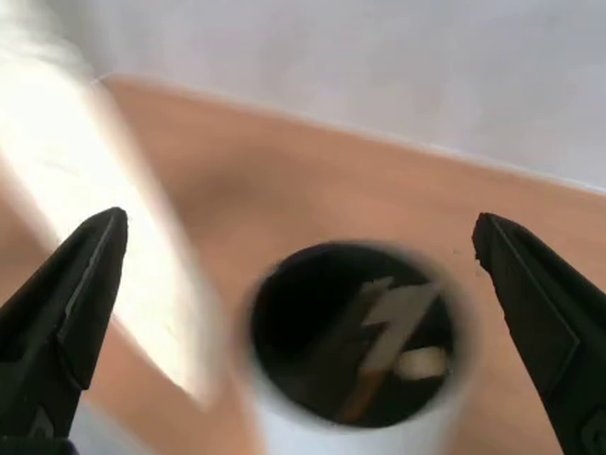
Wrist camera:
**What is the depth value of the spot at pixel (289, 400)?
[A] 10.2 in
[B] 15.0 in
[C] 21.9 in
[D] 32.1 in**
A

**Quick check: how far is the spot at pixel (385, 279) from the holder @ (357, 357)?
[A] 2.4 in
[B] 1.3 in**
A

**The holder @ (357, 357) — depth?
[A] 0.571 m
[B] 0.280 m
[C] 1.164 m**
B

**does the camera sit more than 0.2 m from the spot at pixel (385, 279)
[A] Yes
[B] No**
A

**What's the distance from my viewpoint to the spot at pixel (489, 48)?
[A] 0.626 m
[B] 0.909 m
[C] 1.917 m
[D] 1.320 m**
A

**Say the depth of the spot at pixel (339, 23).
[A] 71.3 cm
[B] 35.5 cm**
A

